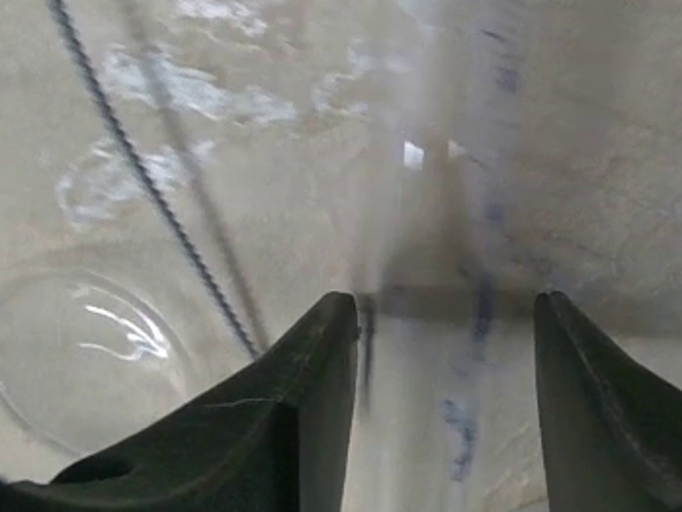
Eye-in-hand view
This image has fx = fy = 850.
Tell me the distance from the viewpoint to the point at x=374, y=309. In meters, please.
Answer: 0.158 m
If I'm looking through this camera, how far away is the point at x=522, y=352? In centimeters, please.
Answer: 15.5 cm
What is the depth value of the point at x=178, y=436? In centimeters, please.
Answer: 8.8 cm
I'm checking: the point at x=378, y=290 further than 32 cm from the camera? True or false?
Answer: false
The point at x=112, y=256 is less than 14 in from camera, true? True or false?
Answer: true
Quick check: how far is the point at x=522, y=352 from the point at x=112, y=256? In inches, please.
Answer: 3.1 in
